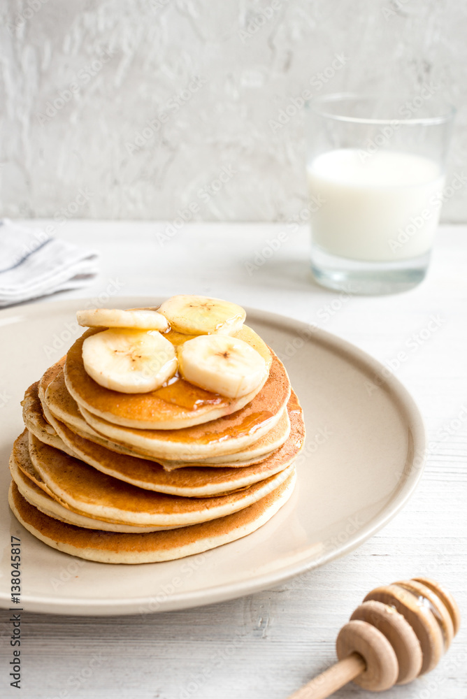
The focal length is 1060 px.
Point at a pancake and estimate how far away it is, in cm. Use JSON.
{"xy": [147, 541], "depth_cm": 32.8}
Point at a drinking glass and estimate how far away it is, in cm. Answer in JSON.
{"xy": [375, 189], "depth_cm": 52.0}
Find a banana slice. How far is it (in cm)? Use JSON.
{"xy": [129, 359], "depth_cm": 33.9}
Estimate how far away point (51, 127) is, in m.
0.628
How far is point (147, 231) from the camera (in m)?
0.652
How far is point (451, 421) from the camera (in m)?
0.425
